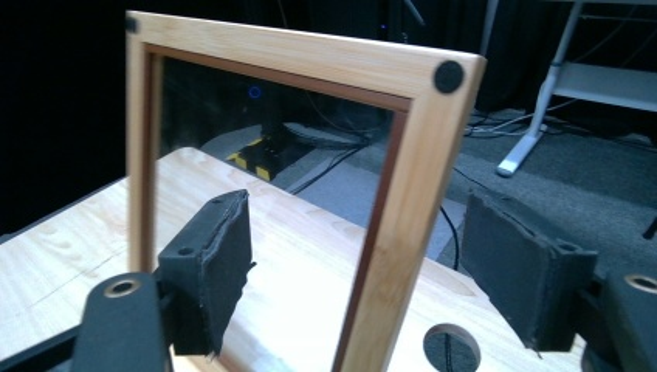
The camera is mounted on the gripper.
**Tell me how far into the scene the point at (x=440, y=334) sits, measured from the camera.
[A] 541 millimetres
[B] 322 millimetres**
[B] 322 millimetres

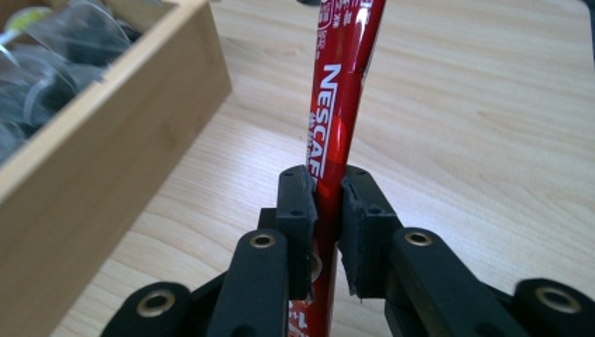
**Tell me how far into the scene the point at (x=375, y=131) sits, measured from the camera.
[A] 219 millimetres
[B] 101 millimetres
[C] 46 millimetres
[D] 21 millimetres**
[A] 219 millimetres

